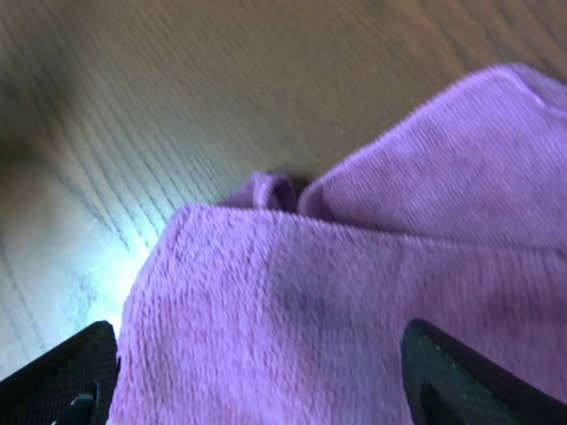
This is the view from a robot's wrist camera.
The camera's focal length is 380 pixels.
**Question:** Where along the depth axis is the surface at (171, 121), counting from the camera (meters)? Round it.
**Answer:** About 0.21 m.

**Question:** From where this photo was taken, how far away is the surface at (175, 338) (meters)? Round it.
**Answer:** About 0.16 m.

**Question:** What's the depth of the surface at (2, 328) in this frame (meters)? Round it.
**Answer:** About 0.22 m.

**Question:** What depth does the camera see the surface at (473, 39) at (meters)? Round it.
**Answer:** About 0.19 m.

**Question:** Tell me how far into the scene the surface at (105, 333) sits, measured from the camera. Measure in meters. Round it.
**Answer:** About 0.09 m.

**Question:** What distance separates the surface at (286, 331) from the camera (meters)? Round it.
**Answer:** About 0.15 m.

